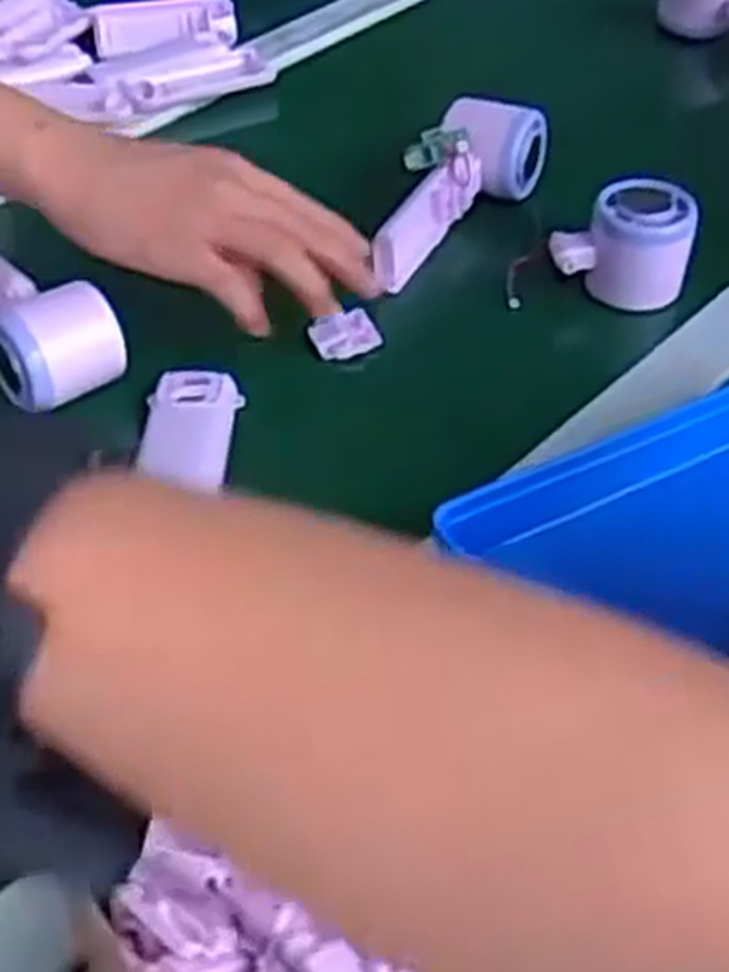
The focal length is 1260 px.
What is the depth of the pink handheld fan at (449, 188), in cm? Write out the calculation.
Edge pixels: (372, 245), (545, 117)
Actual span ≈ 13.0 cm
Apparent span = sqrt((545 - 372)^2 + (245 - 117)^2) = 215 px
Depth = focal length * actual span / apparent span = 1260 * 13.0 / 215 = 76.2 cm
